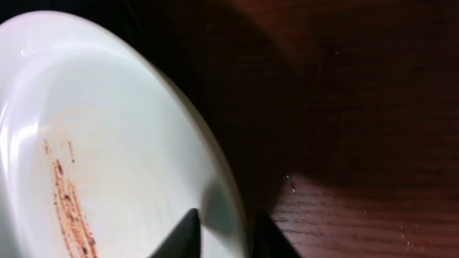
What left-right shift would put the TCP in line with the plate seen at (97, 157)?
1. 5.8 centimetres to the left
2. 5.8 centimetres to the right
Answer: 1.
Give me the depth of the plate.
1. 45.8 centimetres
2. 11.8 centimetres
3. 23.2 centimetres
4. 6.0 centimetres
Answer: 2.
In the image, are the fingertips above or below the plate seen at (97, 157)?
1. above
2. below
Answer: 2.
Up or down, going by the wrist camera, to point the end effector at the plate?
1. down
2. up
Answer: 2.
